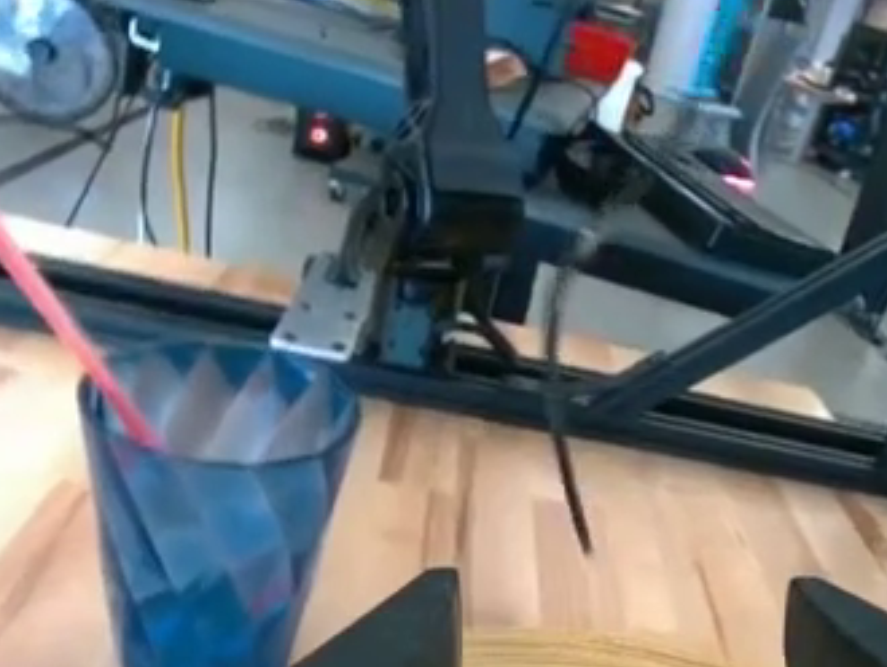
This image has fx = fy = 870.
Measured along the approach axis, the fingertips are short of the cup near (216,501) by 0.150 m.
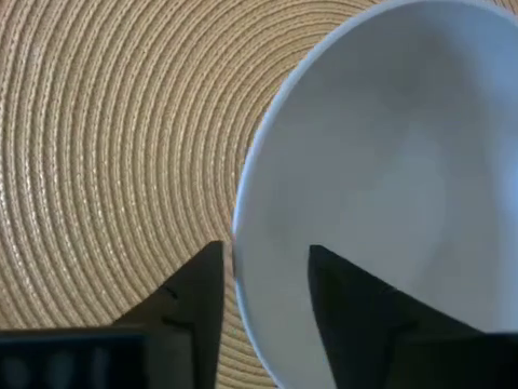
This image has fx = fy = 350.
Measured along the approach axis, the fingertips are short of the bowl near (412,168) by 0.095 m.
